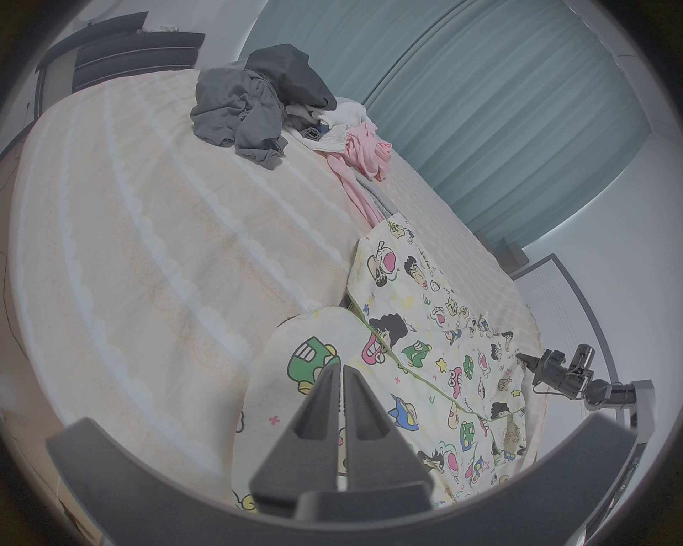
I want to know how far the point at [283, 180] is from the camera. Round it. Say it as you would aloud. Twenty-five centimetres
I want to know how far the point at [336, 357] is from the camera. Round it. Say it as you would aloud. Fifteen centimetres
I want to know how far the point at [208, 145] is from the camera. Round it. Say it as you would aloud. Twenty centimetres
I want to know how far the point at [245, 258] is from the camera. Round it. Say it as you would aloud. Sixteen centimetres
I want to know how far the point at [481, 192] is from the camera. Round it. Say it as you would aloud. One hundred twelve centimetres
